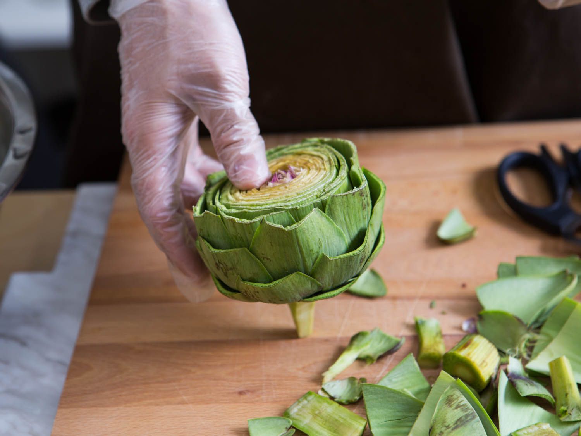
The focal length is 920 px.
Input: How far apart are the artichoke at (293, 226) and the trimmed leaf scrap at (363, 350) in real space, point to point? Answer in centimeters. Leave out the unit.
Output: 10.8
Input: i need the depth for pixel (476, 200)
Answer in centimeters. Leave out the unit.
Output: 64.9
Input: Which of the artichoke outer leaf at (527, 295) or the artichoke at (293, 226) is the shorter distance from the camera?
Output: artichoke
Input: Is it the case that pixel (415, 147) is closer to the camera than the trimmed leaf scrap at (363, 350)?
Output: No.
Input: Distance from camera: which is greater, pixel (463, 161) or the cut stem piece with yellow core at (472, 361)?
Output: pixel (463, 161)
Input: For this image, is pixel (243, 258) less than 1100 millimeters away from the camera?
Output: Yes.
